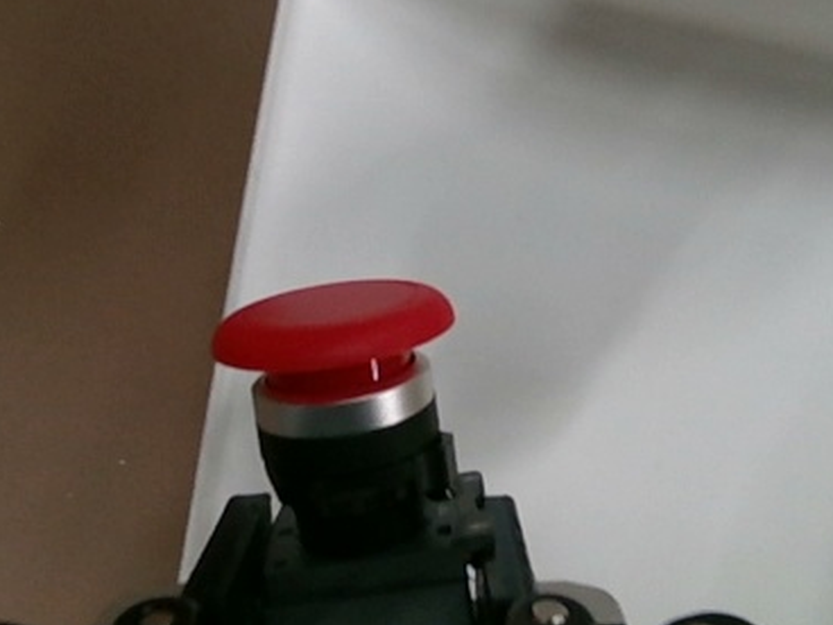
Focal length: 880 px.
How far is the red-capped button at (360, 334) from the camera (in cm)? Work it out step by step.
Physical size: about 3.6 cm
Opposite edges: (222, 363), (453, 316)
Apparent size = sqrt((453 - 222)^2 + (363 - 316)^2) = 236 px
Distance = focal length * physical size / apparent size = 880 * 3.6 / 236 = 13.4 cm
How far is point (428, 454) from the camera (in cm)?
13.1
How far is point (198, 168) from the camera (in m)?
0.351
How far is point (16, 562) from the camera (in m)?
0.364
